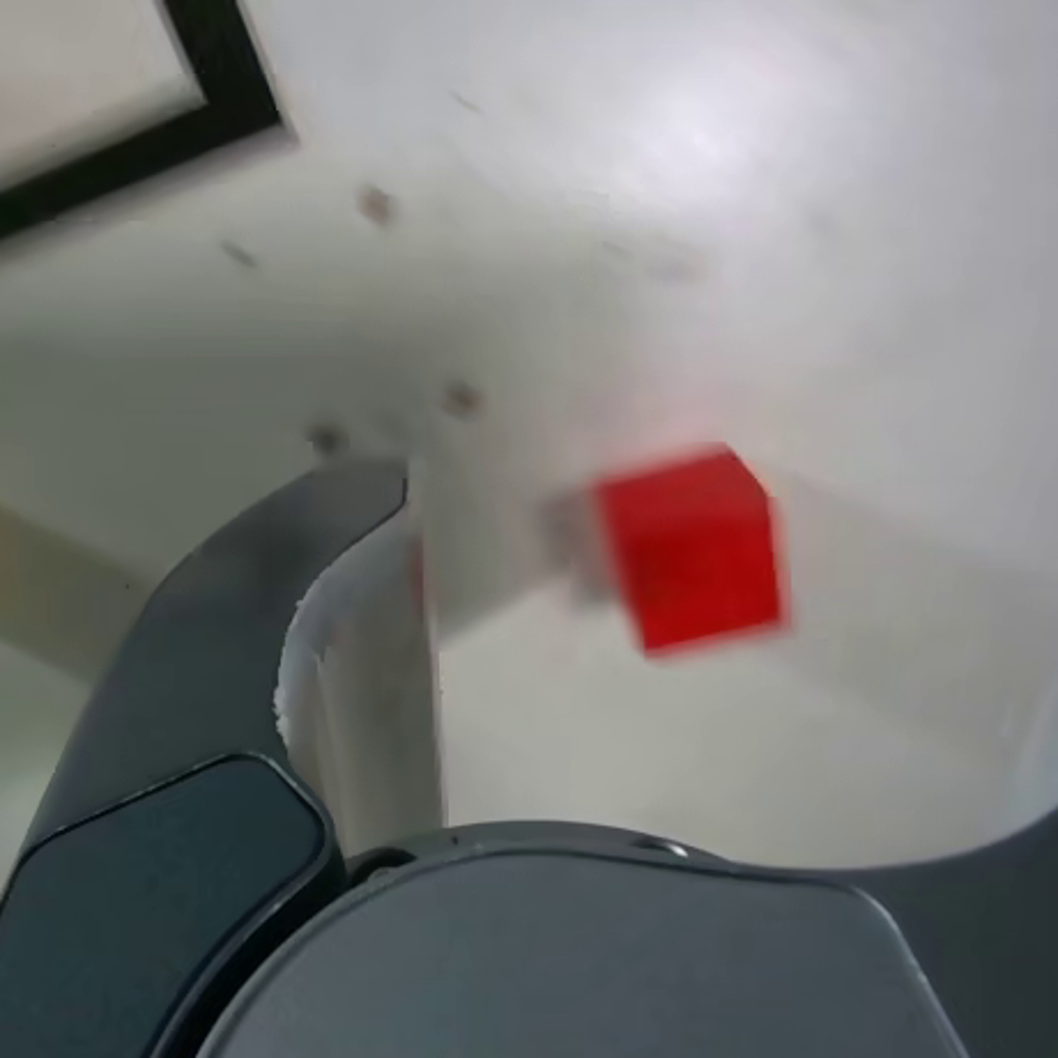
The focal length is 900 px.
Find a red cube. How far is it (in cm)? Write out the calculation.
Location: (686, 523)
Edge pixels: (673, 463), (716, 635)
Size in the image = sqrt((716 - 673)^2 + (635 - 463)^2) = 177 px
Actual size ≈ 5.0 cm
Distance from the camera = focal length * actual size / size in the image = 900 * 5.0 / 177 = 25.4 cm
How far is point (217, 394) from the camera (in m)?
0.251
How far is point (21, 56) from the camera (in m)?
0.210
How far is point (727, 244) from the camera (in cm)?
23.1
